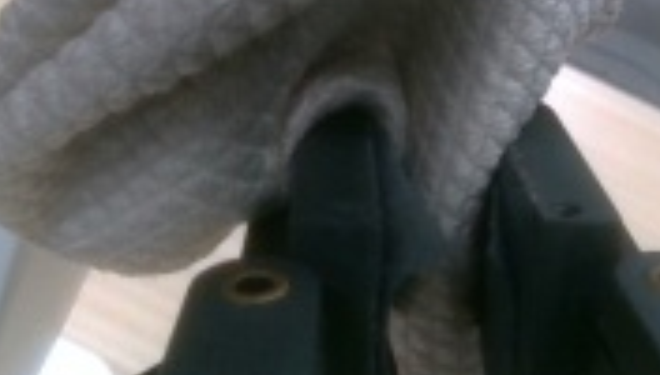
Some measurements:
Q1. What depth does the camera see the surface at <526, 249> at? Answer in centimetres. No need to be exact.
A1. Around 8 centimetres.

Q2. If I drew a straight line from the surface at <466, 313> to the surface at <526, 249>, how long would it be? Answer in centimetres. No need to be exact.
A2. Around 2 centimetres.

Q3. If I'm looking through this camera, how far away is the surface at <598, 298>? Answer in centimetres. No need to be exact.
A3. Around 7 centimetres.

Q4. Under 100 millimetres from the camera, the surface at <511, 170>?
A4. Yes.

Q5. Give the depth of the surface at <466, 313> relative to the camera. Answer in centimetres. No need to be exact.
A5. Around 9 centimetres.

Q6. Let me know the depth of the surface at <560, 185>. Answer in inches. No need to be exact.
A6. Around 3 inches.

